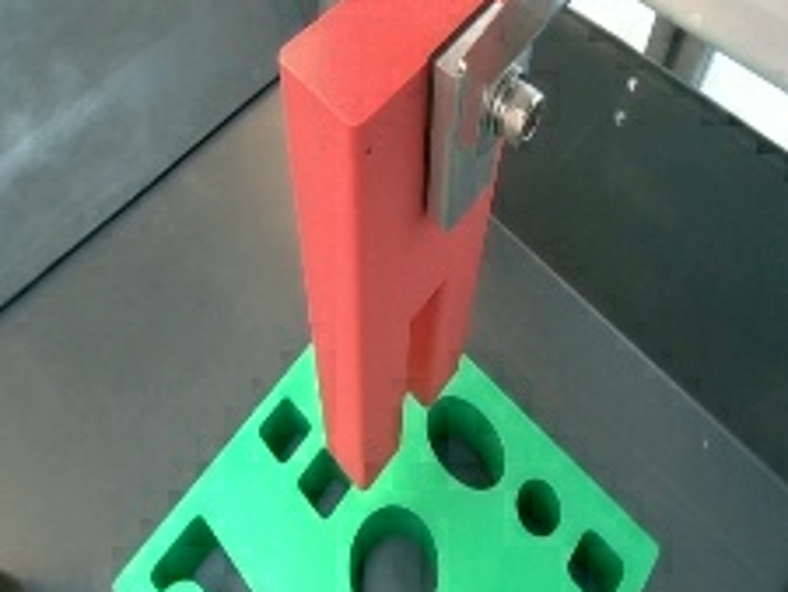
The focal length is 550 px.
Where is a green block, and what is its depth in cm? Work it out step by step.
Pixel: (520, 558)
Edge pixels: (155, 532), (646, 532)
Apparent size = 646 - 155 = 491 px
Actual size ~ 29.6 cm
Depth = focal length * actual size / apparent size = 550 * 29.6 / 491 = 33.2 cm
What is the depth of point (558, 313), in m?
0.447
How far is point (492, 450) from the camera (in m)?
0.370
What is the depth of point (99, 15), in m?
0.483
